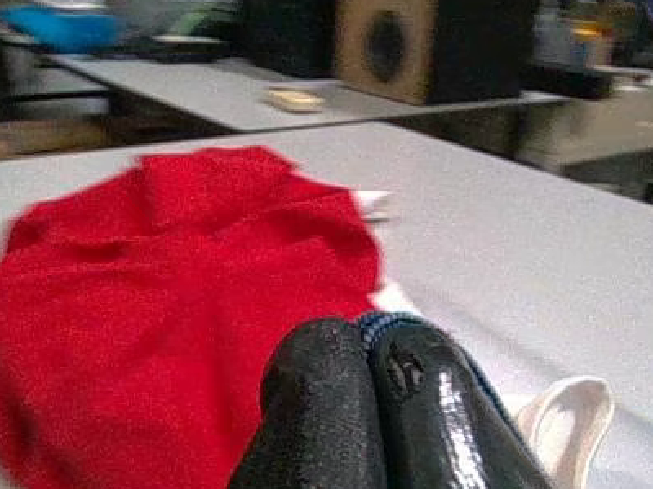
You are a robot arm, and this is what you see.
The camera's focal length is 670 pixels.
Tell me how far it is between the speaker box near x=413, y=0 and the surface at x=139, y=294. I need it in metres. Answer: Just about 0.853 metres.
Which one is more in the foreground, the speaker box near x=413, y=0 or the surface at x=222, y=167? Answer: The surface at x=222, y=167 is in front.
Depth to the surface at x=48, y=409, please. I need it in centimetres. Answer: About 23.4 centimetres.
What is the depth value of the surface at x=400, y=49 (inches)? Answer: About 41.7 inches.
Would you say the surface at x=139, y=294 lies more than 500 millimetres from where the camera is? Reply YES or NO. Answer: NO
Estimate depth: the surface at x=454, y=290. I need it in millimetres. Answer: Its depth is about 453 millimetres.
